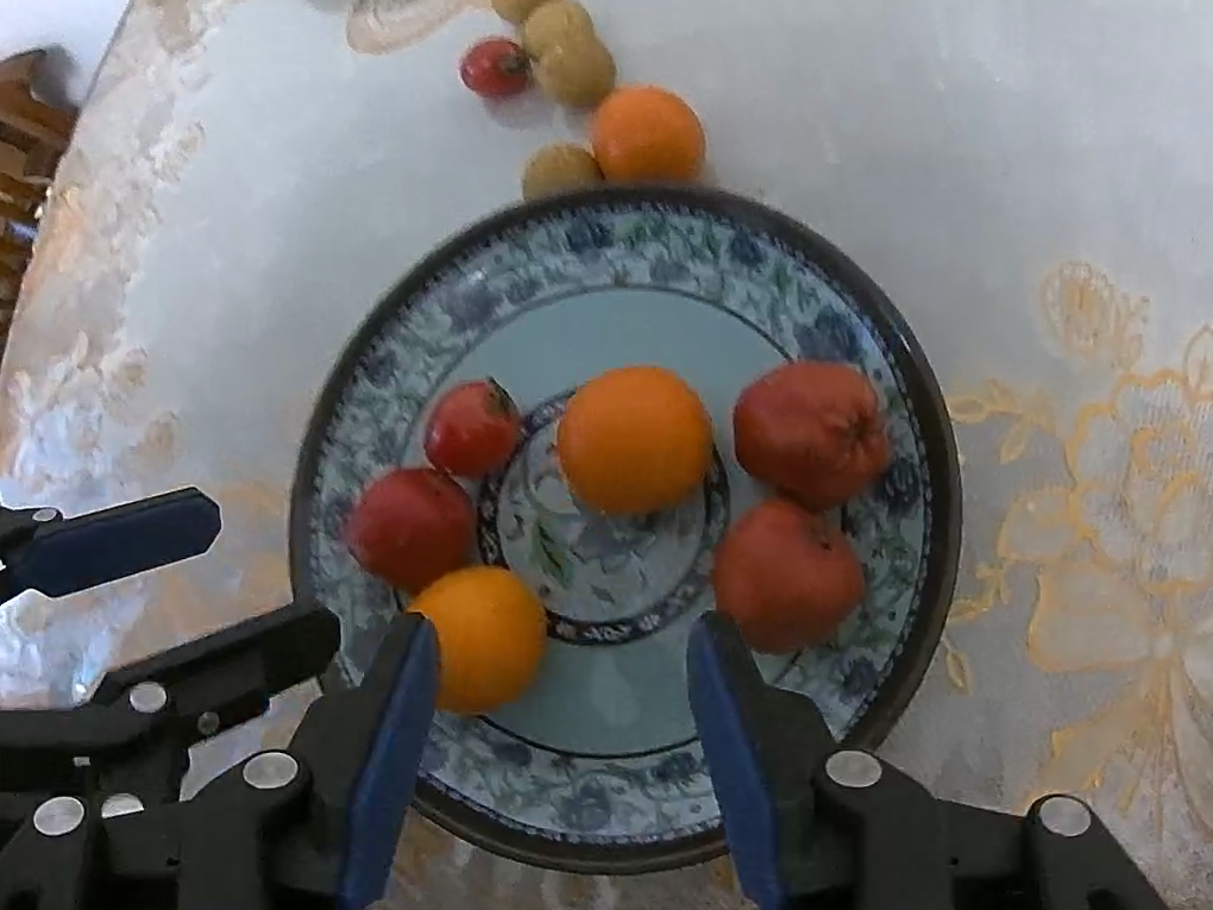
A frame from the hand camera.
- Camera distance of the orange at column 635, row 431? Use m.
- 0.157 meters
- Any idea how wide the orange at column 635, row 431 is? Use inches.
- 1.4 inches
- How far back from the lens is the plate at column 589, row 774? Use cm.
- 16.9 centimeters
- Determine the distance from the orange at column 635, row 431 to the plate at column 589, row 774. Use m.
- 0.086 meters
